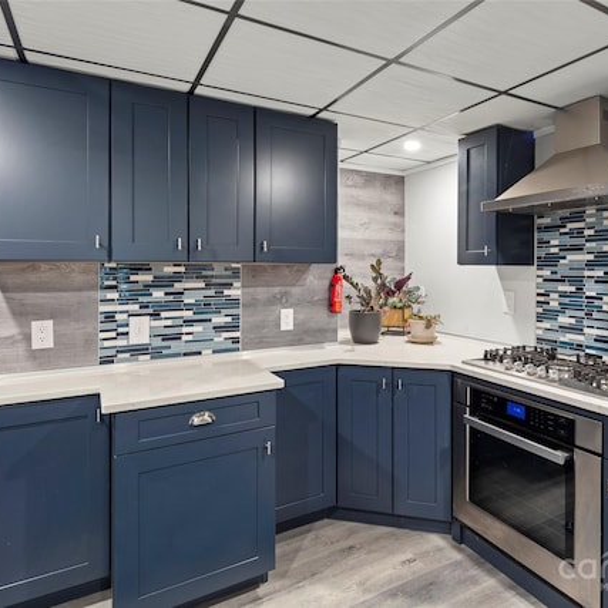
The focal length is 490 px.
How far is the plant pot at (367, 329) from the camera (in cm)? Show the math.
Edges: (364, 309), (364, 344)
Physical size: about 22.2 cm
Size in pixels = 344 - 309 = 35 px
Distance = focal length * physical size / size in pixels = 490 * 22.2 / 35 = 310.8 cm
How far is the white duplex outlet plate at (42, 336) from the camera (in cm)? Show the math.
Edges: (42, 320), (42, 349)
Physical size: about 13.9 cm
Size in pixels = 349 - 320 = 29 px
Distance = focal length * physical size / size in pixels = 490 * 13.9 / 29 = 234.9 cm
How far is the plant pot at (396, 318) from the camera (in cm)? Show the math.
Edges: (380, 315), (411, 315)
Physical size: about 21.9 cm
Size in pixels = 411 - 380 = 31 px
Distance = focal length * physical size / size in pixels = 490 * 21.9 / 31 = 346.2 cm
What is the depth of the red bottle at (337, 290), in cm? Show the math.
Edges: (337, 266), (336, 314)
Physical size: about 30.5 cm
Size in pixels = sqrt((337 - 336)^2 + (314 - 266)^2) = 48 px
Distance = focal length * physical size / size in pixels = 490 * 30.5 / 48 = 311.4 cm
